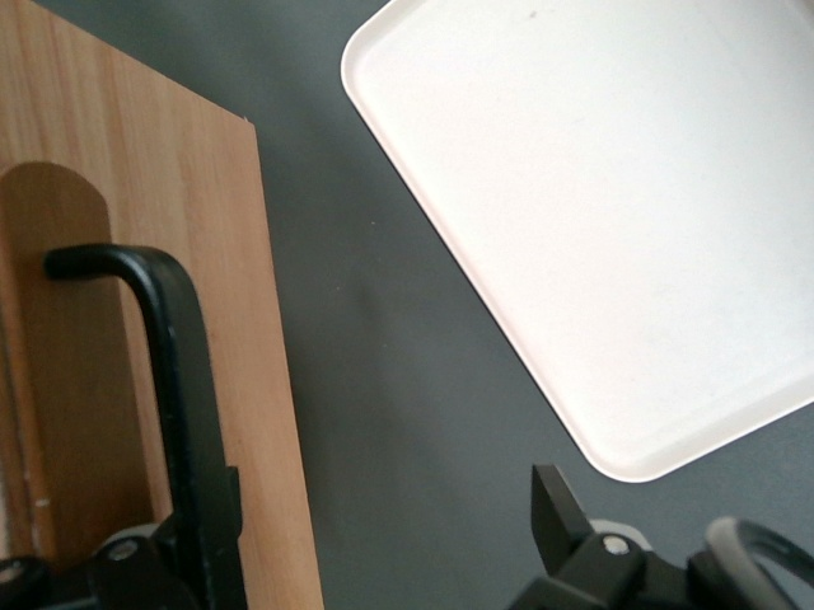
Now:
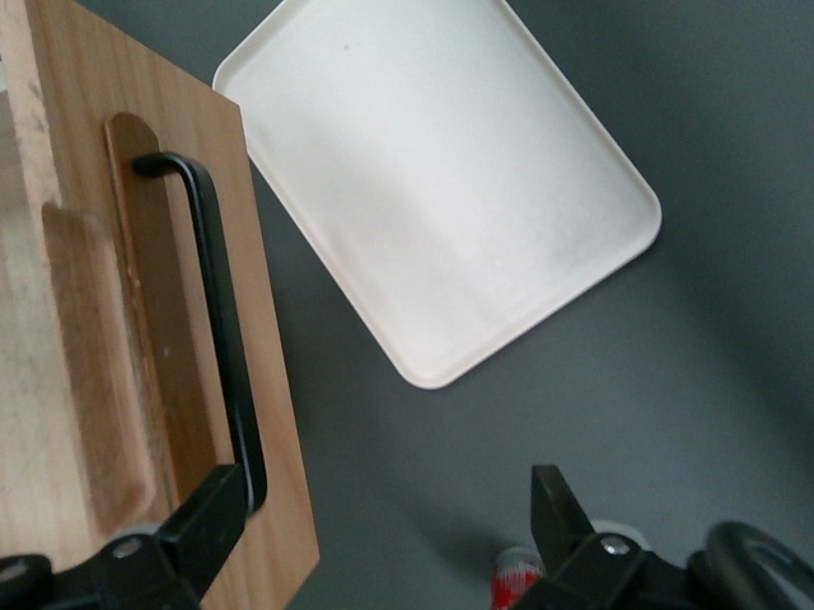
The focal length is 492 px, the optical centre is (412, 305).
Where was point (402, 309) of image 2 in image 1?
[591, 373]
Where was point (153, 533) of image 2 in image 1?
on the gripper
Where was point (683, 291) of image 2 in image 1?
out of view
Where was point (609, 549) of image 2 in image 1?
on the gripper
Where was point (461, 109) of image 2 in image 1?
[700, 107]
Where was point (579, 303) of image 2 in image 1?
out of view
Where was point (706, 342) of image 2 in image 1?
out of view
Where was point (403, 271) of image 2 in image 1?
[597, 322]
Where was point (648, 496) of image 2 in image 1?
out of view
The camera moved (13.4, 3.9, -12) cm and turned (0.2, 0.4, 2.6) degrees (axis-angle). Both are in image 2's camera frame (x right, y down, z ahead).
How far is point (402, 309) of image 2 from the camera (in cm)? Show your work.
In image 1: (591, 373)
Lens distortion: small
Without the rotation = (591, 373) rotated by (-0.2, -0.4, -2.6) degrees = (590, 366)
Parallax in x = 590 - 402 = 188 px
Pixels from centre = 590 - 412 = 178 px
Depth = (focal length * move right - pixels from centre * move ahead) / parallax = (492 * 13.4 - 178 * (-12)) / 188 = (6592.8 - (-2136)) / 188 = 8728.8 / 188 = 46.4 cm
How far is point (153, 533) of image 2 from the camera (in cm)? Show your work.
In image 1: it moves with the camera, so can't triangulate
Depth by eye ≈ 11.0 cm
